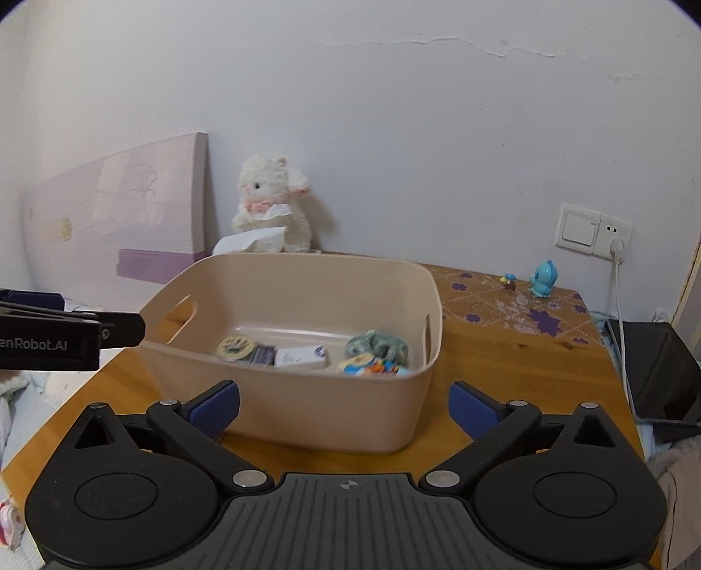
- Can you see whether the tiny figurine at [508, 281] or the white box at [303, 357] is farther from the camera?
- the tiny figurine
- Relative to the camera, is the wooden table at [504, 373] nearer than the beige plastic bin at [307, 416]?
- nope
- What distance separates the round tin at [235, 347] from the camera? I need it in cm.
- 39.7 cm
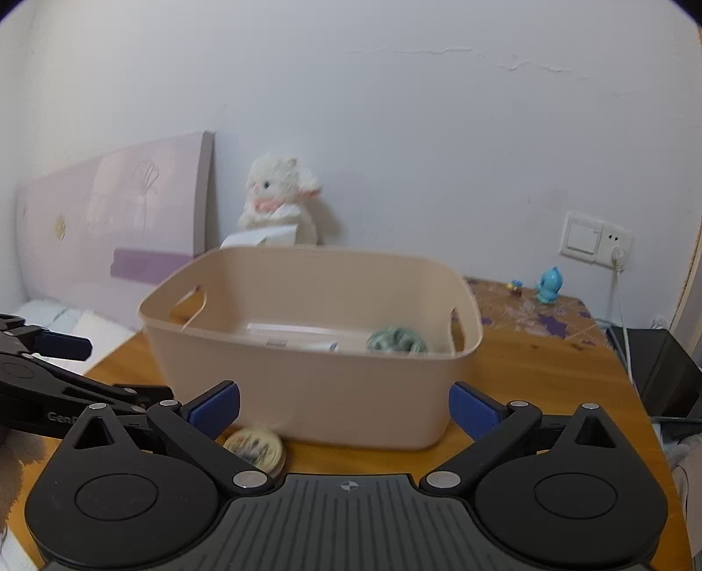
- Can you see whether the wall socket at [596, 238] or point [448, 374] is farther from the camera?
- the wall socket at [596, 238]
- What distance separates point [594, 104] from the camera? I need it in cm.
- 40.2 cm
